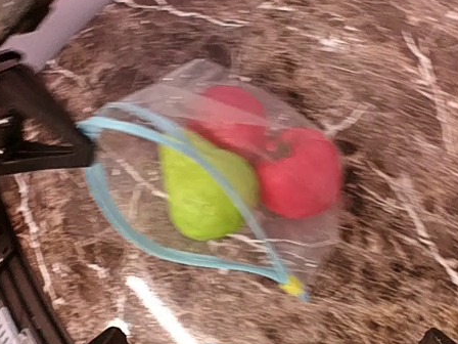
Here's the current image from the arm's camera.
**Measure the width of the red round toy fruit at (299, 176) from the image. Roughly is fine. Don't use digits.**
Seven centimetres

**how far away is the red round toy fruit at (299, 176) from the green pear at (203, 212)
Roughly is fine. Don't use digits.**
Eight centimetres

